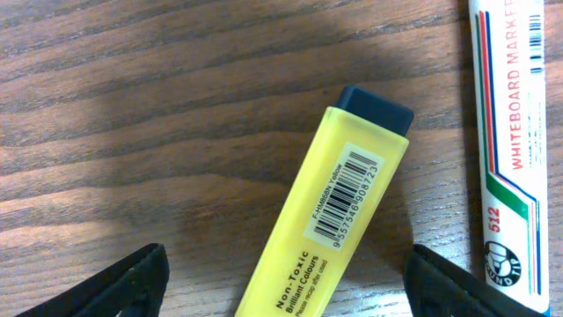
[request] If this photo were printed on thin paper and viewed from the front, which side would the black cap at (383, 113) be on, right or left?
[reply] right
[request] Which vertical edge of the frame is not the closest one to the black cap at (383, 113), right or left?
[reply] left
